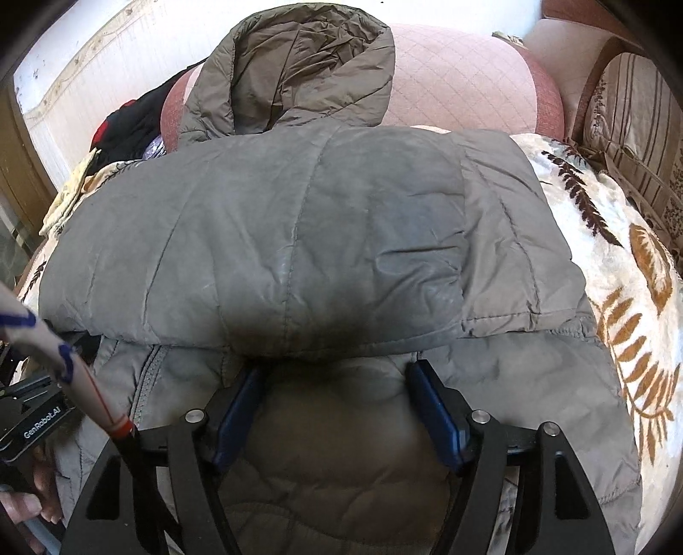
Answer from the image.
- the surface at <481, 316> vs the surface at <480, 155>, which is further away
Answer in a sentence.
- The surface at <480, 155> is more distant.
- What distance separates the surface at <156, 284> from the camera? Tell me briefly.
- About 10.3 cm.
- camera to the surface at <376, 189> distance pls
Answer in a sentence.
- The camera is 10.1 cm from the surface at <376, 189>.
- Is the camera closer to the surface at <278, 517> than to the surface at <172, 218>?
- yes
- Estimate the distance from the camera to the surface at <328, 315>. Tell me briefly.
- Roughly 9.4 cm.
